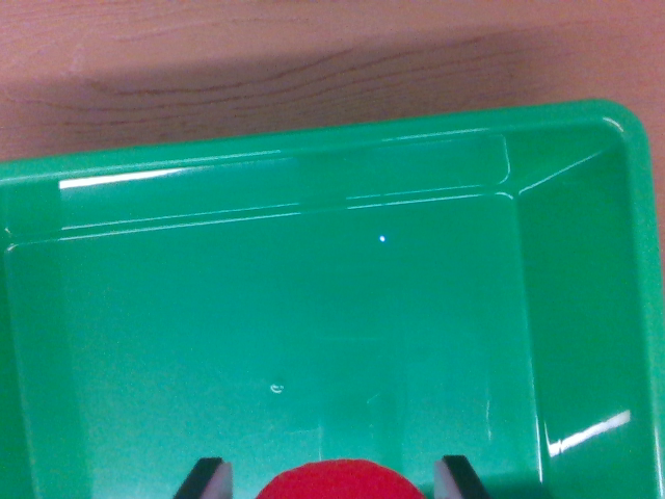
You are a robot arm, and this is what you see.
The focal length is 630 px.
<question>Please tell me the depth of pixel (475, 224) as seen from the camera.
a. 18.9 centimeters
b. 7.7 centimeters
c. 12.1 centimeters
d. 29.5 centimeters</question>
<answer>d.</answer>
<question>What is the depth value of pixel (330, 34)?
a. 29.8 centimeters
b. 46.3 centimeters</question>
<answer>a.</answer>
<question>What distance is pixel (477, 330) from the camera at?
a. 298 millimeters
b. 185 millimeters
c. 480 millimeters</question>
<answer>a.</answer>
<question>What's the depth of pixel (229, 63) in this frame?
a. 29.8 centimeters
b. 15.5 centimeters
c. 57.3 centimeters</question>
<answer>a.</answer>
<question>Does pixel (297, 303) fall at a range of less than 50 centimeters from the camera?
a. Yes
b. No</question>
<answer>a.</answer>
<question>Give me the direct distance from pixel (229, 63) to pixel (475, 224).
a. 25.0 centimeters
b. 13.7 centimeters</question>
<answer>b.</answer>
